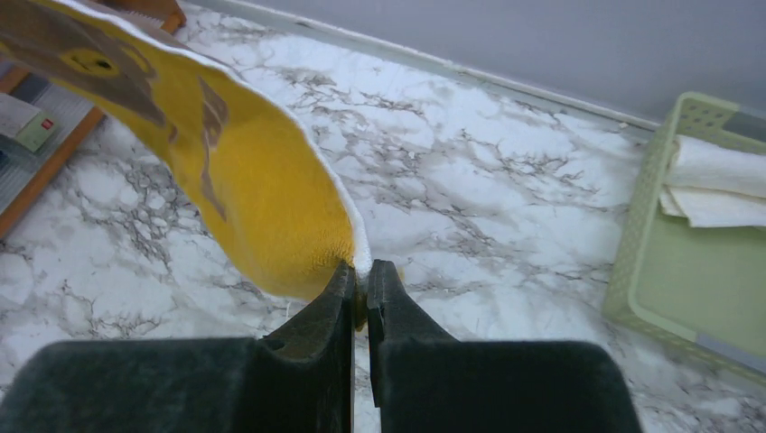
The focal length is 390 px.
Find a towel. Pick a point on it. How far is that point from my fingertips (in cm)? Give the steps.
Where the fingertips would meet: at (367, 267), depth ≈ 14.9 cm
Towel: at (714, 191), depth ≈ 45.8 cm
Forward = object depth − fingertip depth = 45.8 − 14.9 = 30.9 cm
Right of the fingertips ≈ 39.6 cm
Down from the fingertips ≈ -5.1 cm
Total distance = √(forward² + right² + down²) = √(30.9² + 39.6² + (-5.1)²) = 50.5 cm
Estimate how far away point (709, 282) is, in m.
0.45
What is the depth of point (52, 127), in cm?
56.2
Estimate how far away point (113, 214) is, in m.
0.53
